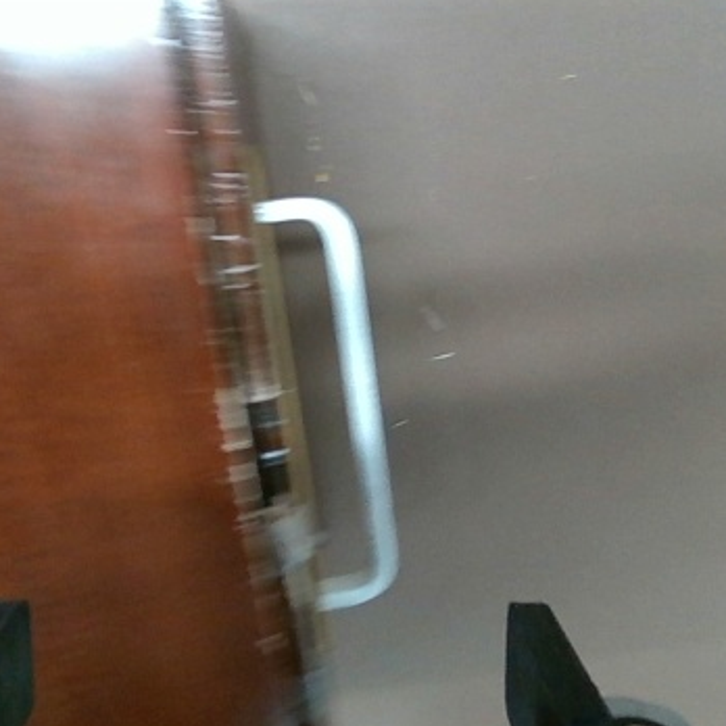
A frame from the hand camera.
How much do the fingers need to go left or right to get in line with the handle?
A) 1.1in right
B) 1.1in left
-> A) 1.1in right
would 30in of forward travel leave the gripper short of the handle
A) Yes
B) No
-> B) No
